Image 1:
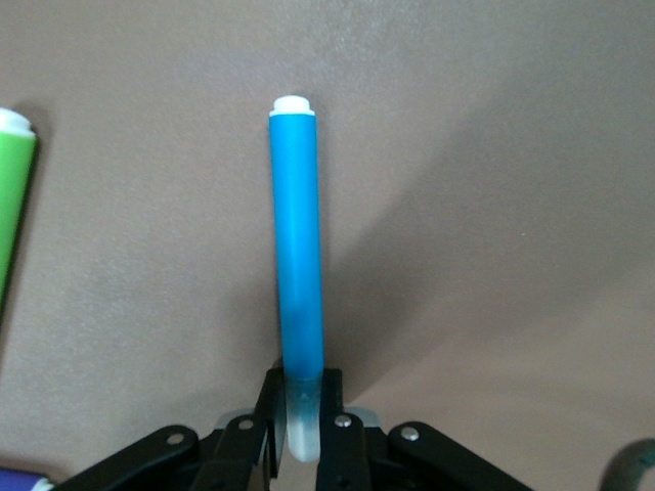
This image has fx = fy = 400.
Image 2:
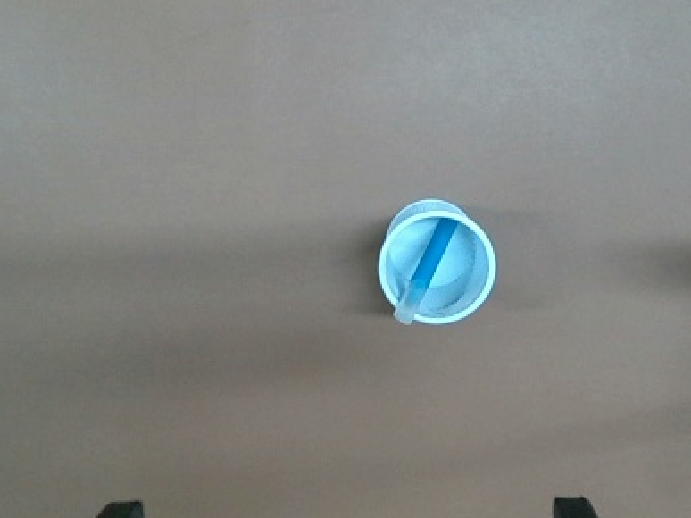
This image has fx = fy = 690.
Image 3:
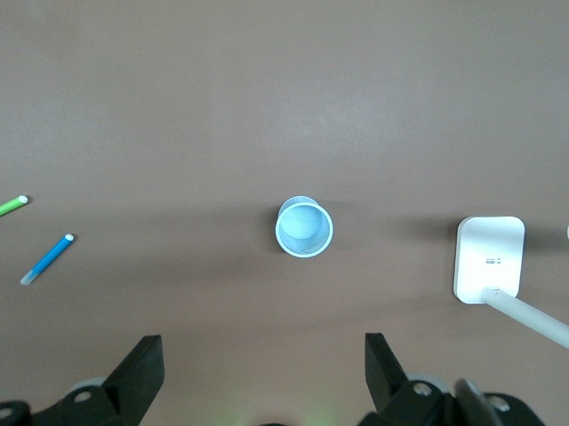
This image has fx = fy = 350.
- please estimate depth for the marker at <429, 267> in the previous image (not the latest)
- around 57.8cm
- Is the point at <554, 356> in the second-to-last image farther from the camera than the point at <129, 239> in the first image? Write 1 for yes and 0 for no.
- 1
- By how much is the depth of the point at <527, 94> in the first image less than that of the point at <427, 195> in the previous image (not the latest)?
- 47.5cm
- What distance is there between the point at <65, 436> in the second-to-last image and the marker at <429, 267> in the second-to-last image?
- around 39.5cm
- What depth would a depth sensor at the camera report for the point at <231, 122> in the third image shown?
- around 60.9cm
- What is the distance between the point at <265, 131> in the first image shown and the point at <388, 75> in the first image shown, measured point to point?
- around 4.7cm
